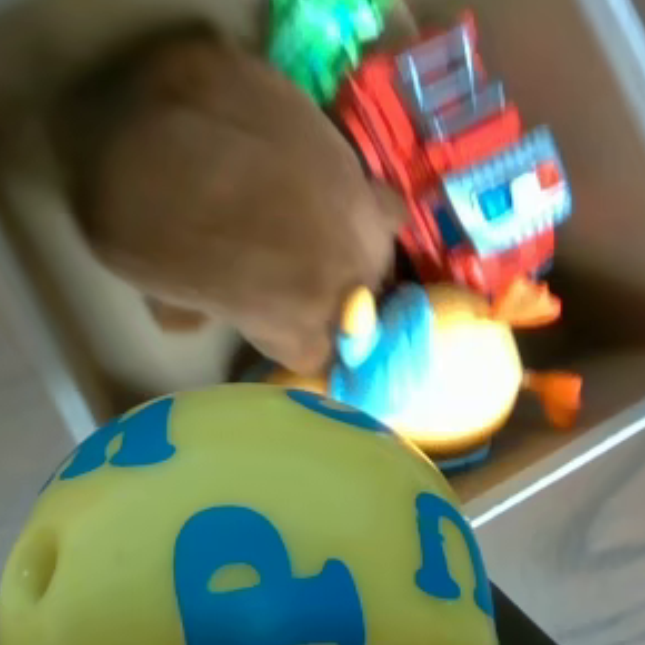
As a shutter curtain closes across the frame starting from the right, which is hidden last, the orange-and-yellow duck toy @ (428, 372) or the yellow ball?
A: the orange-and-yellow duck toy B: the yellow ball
B: the yellow ball
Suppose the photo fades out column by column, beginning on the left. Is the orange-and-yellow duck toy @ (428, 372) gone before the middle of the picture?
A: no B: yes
A: no
